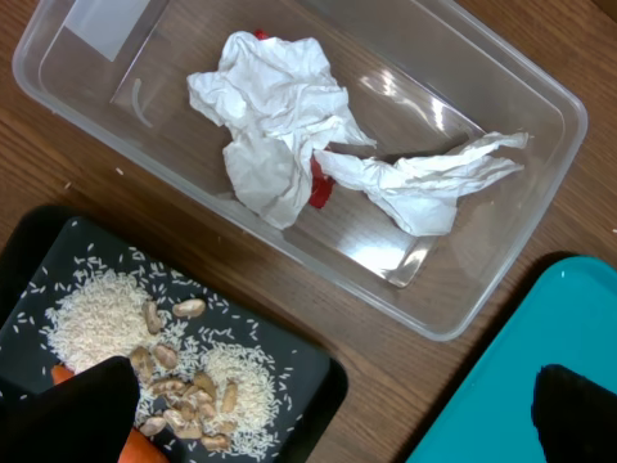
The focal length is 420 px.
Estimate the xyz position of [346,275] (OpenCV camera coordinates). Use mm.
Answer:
(33, 38, 357)

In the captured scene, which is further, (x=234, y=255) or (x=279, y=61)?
(x=234, y=255)

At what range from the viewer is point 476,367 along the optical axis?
1.185ft

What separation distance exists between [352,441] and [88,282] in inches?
10.33

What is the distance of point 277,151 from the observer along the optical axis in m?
0.31

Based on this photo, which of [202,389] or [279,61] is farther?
[202,389]

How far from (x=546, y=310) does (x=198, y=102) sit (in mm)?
349

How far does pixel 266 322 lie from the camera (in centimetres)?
35.5

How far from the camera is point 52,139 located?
0.34 meters

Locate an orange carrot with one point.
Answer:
(134,446)

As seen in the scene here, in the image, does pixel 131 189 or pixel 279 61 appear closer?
pixel 279 61

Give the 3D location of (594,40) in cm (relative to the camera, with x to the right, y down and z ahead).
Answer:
(25.8, -17.3, 35.6)

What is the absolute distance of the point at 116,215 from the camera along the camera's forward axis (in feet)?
1.14

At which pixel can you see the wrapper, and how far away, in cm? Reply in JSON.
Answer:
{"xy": [319, 190], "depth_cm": 31.9}

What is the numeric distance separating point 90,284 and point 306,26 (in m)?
0.27

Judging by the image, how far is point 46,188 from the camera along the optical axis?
34.4 cm

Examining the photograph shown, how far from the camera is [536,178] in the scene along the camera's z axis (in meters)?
0.28

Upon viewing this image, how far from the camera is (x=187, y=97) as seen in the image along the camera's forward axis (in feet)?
1.13

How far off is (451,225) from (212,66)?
9.30 inches
